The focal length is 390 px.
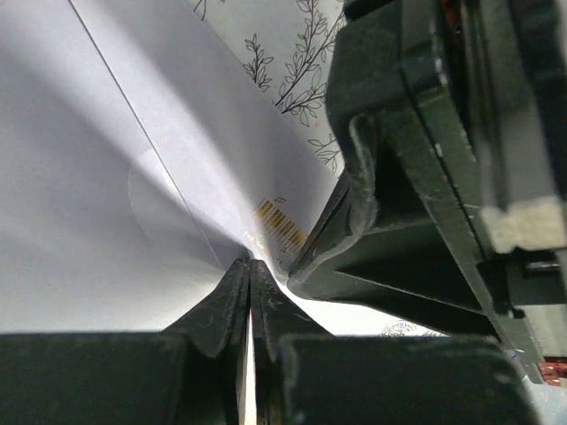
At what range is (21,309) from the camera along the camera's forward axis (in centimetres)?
11.3

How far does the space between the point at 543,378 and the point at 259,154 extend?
0.335 ft

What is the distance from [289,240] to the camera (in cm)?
15.8

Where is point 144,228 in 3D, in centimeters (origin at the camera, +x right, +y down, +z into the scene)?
(-4.6, 0.5, 12.4)

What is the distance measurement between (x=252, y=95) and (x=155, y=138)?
3.4 cm

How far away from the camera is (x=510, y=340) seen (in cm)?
8.4

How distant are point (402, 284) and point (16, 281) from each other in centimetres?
11.5

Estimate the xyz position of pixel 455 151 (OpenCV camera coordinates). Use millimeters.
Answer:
(24, -9, 57)

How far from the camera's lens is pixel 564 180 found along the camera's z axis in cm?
3.8

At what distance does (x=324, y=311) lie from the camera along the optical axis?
0.191 metres

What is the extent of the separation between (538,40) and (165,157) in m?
0.099

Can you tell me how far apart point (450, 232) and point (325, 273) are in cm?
6.9

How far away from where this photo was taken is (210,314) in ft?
0.285

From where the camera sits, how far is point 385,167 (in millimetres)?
78

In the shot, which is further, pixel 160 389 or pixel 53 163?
pixel 53 163

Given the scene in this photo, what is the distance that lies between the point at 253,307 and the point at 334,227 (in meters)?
0.036

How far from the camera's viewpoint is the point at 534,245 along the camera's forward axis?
4.3 centimetres

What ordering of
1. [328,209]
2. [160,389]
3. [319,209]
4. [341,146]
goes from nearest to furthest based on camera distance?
[160,389]
[341,146]
[328,209]
[319,209]

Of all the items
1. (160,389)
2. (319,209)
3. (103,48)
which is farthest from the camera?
(319,209)

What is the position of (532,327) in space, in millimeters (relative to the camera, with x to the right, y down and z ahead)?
(50, 23, 80)

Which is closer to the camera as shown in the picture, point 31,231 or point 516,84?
point 516,84

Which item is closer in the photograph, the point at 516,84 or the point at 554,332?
the point at 516,84

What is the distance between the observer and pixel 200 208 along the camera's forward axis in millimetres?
132
